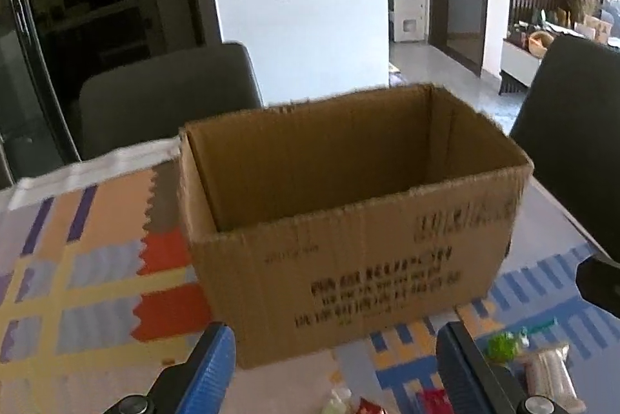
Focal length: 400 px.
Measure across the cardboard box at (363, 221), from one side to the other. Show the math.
True size ≈ 19.8 cm
Edges: (332, 96), (389, 327)
Size in the image = sqrt((389 - 332)^2 + (327 - 96)^2) = 238 px
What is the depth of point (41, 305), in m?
0.357
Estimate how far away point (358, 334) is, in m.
0.312
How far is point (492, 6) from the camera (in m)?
2.198
